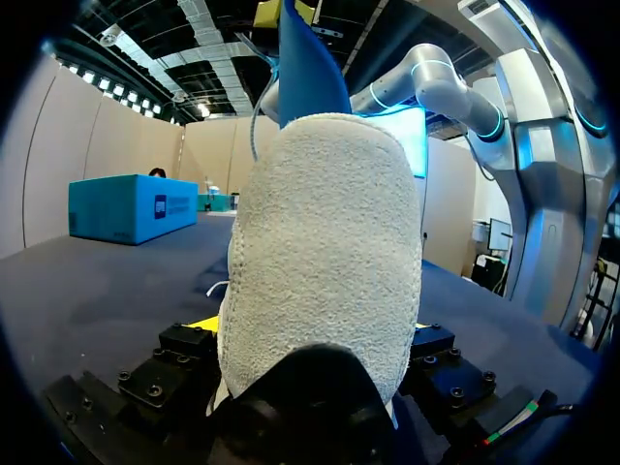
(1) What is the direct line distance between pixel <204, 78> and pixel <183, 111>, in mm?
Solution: 1381 millimetres.
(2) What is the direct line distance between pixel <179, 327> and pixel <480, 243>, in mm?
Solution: 3098 millimetres.
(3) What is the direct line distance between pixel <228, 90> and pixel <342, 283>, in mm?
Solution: 5345 millimetres.
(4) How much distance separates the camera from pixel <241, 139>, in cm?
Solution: 216.5 centimetres.
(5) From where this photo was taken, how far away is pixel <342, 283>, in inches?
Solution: 2.0 inches.
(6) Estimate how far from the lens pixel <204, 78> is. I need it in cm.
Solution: 328.5 centimetres.
